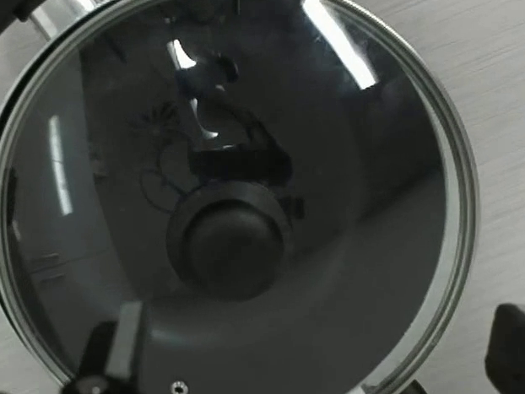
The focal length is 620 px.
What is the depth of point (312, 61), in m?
0.312
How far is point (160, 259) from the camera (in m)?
0.401
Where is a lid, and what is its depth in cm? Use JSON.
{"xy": [184, 229], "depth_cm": 27.3}
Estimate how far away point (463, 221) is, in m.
0.313
